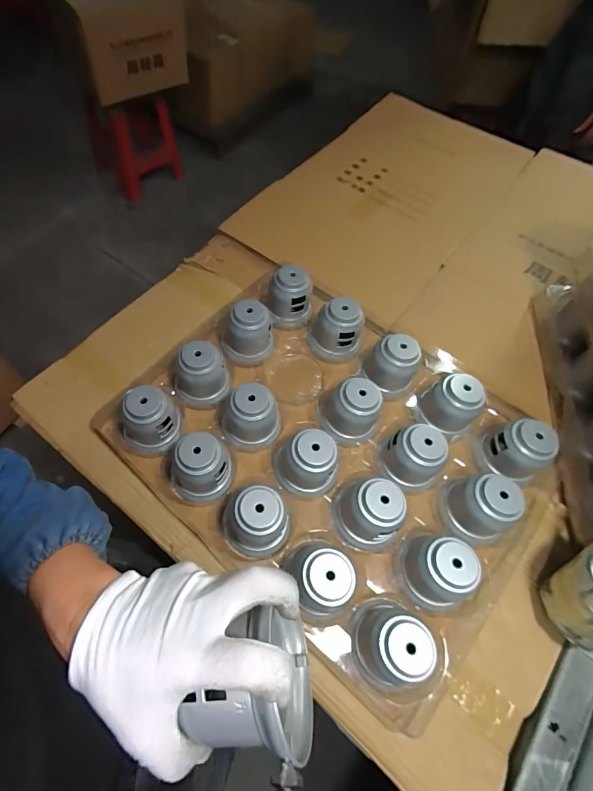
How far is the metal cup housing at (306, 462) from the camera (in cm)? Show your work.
Edge pixels: (308, 428), (308, 496)
True size: about 9.4 cm
Apparent size = 496 - 428 = 68 px
Focal length: about 390 px
Depth = focal length * true size / apparent size = 390 * 9.4 / 68 = 53.9 cm
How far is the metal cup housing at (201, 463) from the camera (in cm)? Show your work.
Edge pixels: (201, 431), (201, 503)
True size: about 9.8 cm
Apparent size = 503 - 431 = 72 px
Depth = focal length * true size / apparent size = 390 * 9.8 / 72 = 53.1 cm
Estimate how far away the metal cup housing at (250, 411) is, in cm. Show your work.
Edge pixels: (249, 382), (249, 450)
True size: about 10.0 cm
Apparent size = 450 - 382 = 68 px
Depth = focal length * true size / apparent size = 390 * 10.0 / 68 = 57.4 cm
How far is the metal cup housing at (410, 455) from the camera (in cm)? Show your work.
Edge pixels: (379, 455), (449, 455)
True size: about 9.7 cm
Apparent size = 449 - 379 = 70 px
Depth = focal length * true size / apparent size = 390 * 9.7 / 70 = 54.0 cm
